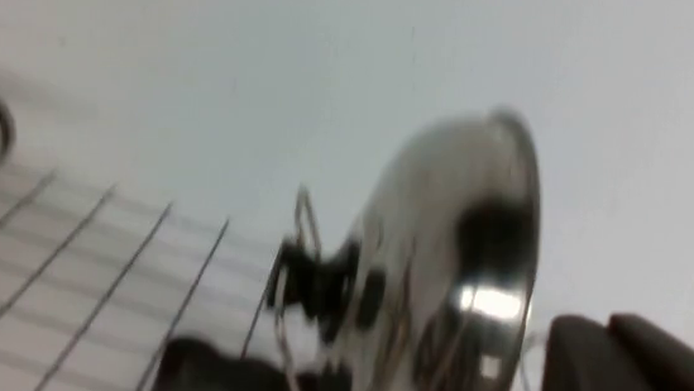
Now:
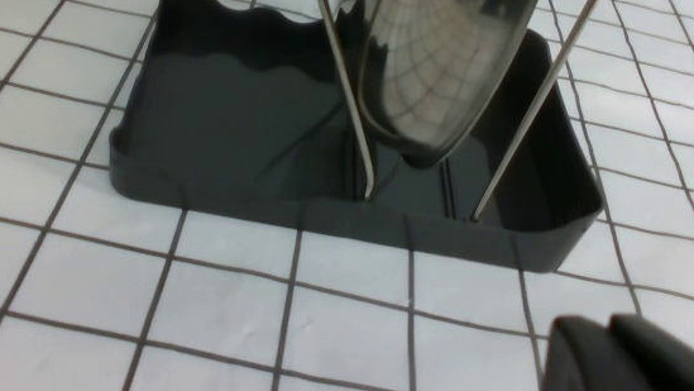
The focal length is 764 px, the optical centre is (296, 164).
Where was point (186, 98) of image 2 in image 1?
out of view
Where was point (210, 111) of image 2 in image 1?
out of view
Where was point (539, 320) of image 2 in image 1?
out of view
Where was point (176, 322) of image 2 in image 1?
out of view
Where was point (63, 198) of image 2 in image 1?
out of view
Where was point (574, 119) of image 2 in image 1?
out of view
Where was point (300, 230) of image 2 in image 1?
out of view
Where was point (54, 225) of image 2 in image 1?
out of view
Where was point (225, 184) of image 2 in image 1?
out of view
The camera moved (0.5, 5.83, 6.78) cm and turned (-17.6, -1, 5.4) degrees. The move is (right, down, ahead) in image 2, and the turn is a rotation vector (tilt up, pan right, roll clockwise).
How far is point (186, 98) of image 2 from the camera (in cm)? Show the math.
In image 1: out of view, so can't triangulate
Estimated depth ≈ 38.7 cm
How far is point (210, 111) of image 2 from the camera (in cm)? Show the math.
In image 1: out of view, so can't triangulate
Estimated depth ≈ 38.3 cm
